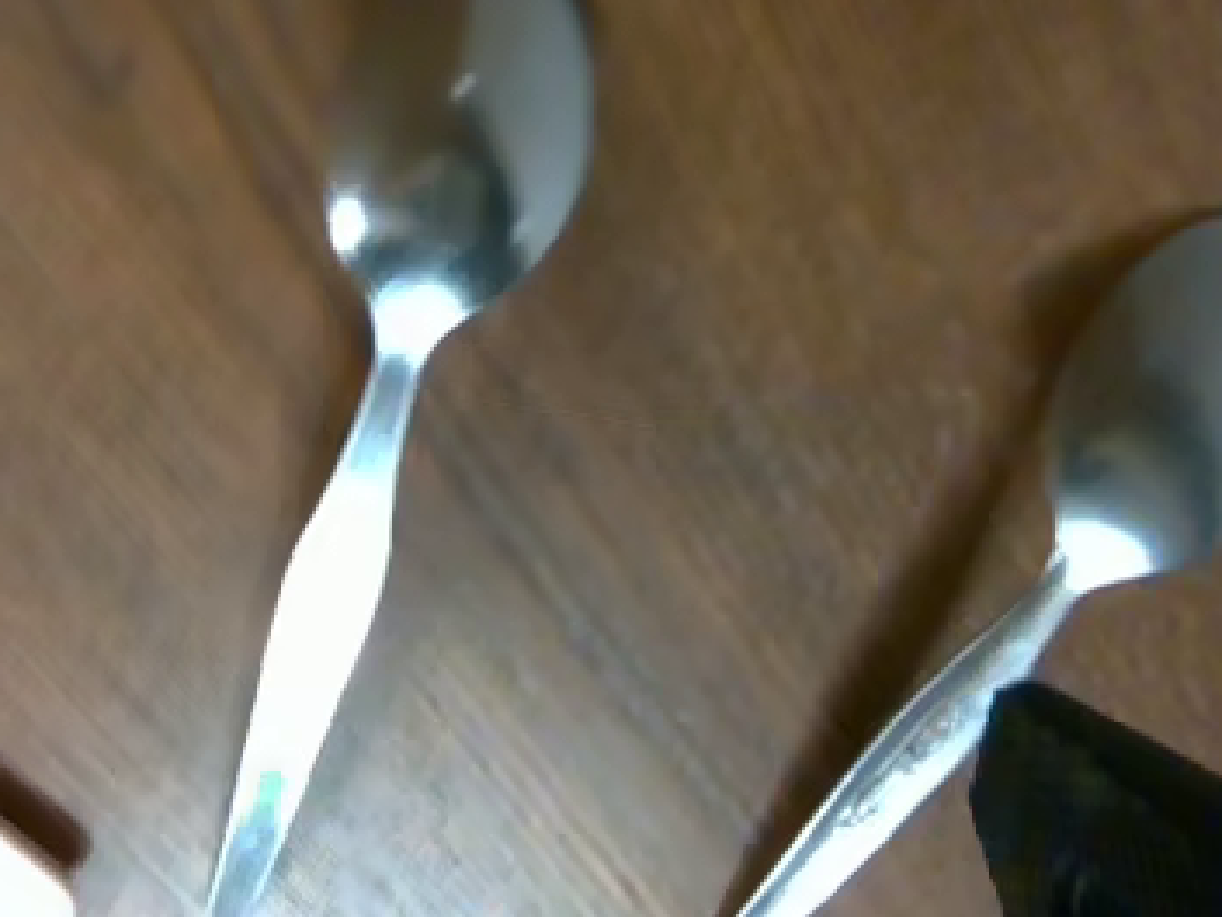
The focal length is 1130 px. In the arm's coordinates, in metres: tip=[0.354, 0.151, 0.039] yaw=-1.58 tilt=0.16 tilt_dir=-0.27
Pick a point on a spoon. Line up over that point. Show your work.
Spoon: pixel (1178, 404)
Going straight down, the gripper lands at: (427, 501)
Offset right in the picture: about 0.094 m
Offset up in the picture: about 0.014 m
Picture right, in the arm's axes = (cos(yaw), sin(yaw)) = (cos(-1.58), sin(-1.58)) = (-0.009, -1.000)
Picture up, in the arm's axes = (-sin(yaw), cos(yaw)) = (1.000, -0.009)
Move = offset right * picture right + offset up * picture up = 0.094 * (-0.009, -1.000) + 0.014 * (1.000, -0.009) = (0.013, -0.094) m
Target = tip + move = (0.354, 0.151) + (0.013, -0.094) = (0.367, 0.057) m
Distance to move = sqrt(0.013^2 + (-0.094)^2) = 0.095 m
Lined up already (within 0.02 m)? 0.095 >= 0.02, so no
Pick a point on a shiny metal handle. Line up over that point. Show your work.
Shiny metal handle: pixel (335, 571)
Going straight down, the gripper lands at: (427, 501)
Offset right in the picture: about -0.012 m
Offset up in the picture: about -0.010 m
Picture right, in the arm's axes = (cos(yaw), sin(yaw)) = (cos(-1.58), sin(-1.58)) = (-0.009, -1.000)
Picture up, in the arm's axes = (-sin(yaw), cos(yaw)) = (1.000, -0.009)
Move = offset right * picture right + offset up * picture up = -0.012 * (-0.009, -1.000) + (-0.010) * (1.000, -0.009) = (-0.010, 0.012) m
Target = tip + move = (0.354, 0.151) + (-0.010, 0.012) = (0.344, 0.163) m
Distance to move = sqrt((-0.010)^2 + 0.012^2) = 0.016 m
Lined up already (within 0.02 m)? 0.016 < 0.02, so yes
